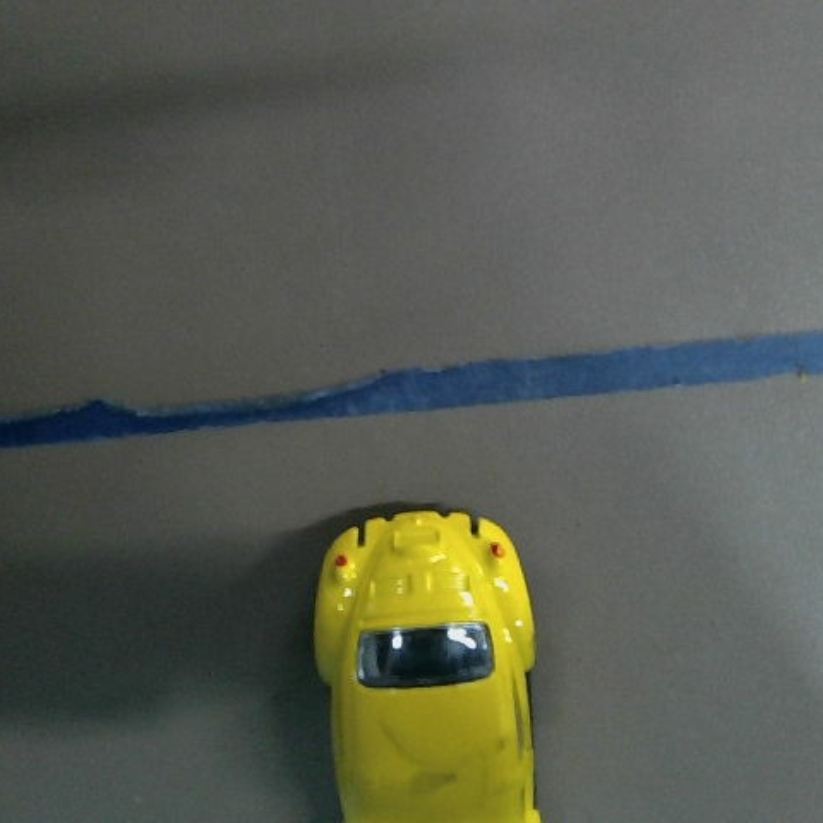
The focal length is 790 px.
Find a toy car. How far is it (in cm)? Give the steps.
Position in the image: (424, 616)
Edges: (318, 671), (533, 665)
Apparent size = √((533 − 318)² + (671 − 665)²) = 215 px
Real size ≈ 4.4 cm
Distance from the camera = focal length × real size / apparent size = 790 × 4.4 / 215 = 16.2 cm
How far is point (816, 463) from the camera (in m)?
0.182
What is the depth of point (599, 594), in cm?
18.6
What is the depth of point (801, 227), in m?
0.172
